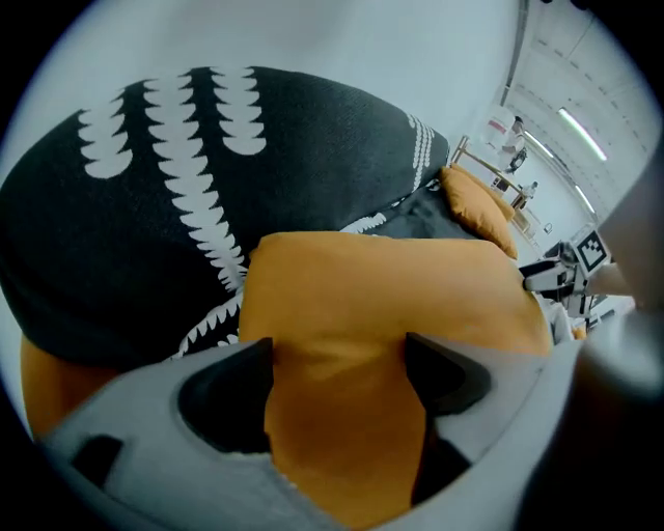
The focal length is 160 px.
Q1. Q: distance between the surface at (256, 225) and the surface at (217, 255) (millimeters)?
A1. Roughly 61 millimeters.

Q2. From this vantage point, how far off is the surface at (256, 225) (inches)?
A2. Roughly 7.2 inches.

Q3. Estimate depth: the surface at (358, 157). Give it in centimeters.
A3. The depth is 25.3 centimeters.

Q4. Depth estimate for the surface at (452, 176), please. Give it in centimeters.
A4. The depth is 61.5 centimeters.

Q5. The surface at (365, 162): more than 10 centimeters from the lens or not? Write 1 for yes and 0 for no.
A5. 1

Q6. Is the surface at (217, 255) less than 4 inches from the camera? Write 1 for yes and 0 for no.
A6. 0

